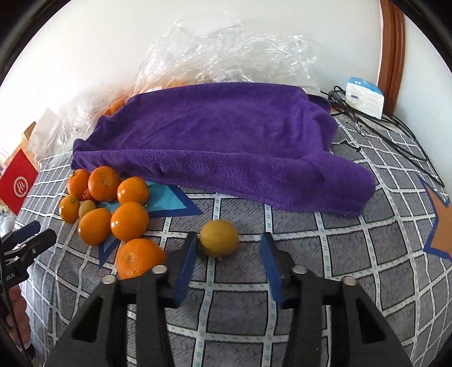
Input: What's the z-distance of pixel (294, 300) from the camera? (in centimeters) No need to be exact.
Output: 6 cm
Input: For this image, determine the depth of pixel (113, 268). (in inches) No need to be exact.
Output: 5 in
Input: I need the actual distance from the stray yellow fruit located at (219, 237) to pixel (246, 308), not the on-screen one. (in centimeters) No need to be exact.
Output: 5 cm
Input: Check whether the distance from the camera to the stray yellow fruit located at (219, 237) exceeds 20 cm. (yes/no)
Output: No
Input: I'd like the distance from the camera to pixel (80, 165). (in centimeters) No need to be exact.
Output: 20 cm
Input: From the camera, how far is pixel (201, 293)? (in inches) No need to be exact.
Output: 4 in
